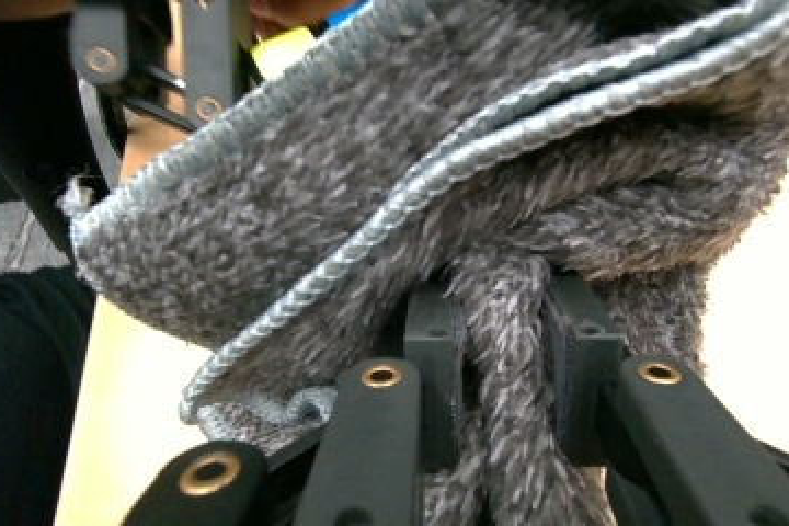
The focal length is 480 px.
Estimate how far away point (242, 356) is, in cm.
8.5
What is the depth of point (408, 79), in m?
0.078
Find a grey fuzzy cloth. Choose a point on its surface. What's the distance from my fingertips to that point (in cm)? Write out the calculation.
Where the fingertips would meet: pixel (488, 290), depth: about 11.2 cm
Grey fuzzy cloth: pixel (494, 141), depth: about 7.0 cm
Ahead = object depth - fingertip depth = 7.0 - 11.2 = -4.2 cm
Right of the fingertips: about -0.2 cm
Down from the fingertips: about -2.4 cm
Straight-line distance = sqrt(ahead^2 + right^2 + down^2) = sqrt((-4.2)^2 + (-0.2)^2 + (-2.4)^2) = 4.8 cm
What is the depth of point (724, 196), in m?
0.083
